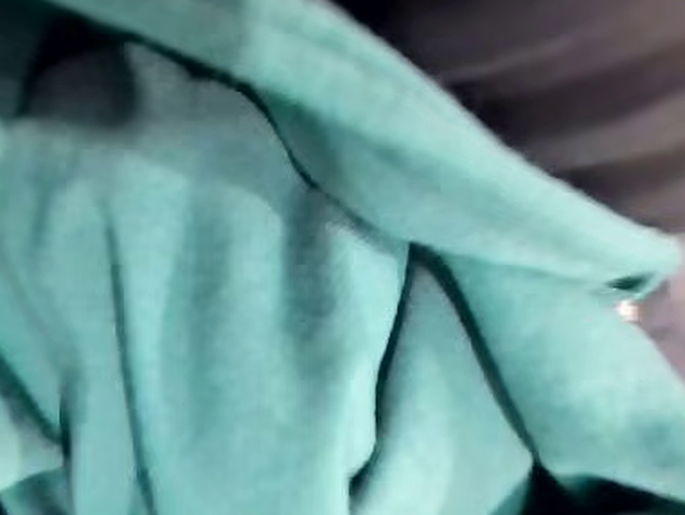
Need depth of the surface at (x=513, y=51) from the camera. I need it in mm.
77 mm
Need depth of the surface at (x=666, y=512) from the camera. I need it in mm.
77 mm
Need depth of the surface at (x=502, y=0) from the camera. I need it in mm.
70 mm
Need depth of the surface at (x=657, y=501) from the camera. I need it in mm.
77 mm
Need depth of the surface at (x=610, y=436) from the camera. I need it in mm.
72 mm
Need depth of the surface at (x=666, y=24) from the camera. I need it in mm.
75 mm
